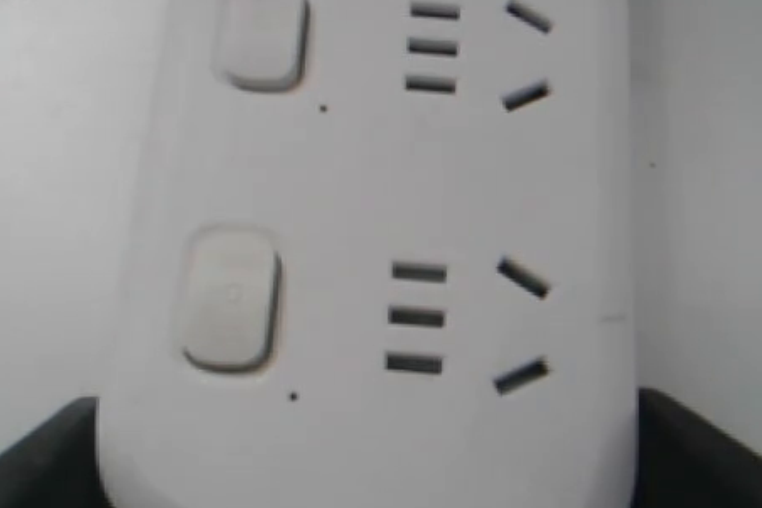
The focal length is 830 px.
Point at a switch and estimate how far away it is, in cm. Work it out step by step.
Pixel: (265, 4)
Endpoints: (219, 26), (306, 36)
Size in the image = sqrt((306 - 219)**2 + (36 - 26)**2) = 88 px
True size ~ 1.2 cm
Depth = focal length * true size / size in the image = 830 * 1.2 / 88 = 11.3 cm
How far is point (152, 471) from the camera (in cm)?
9.5
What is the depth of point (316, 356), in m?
0.099
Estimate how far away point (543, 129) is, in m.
0.111
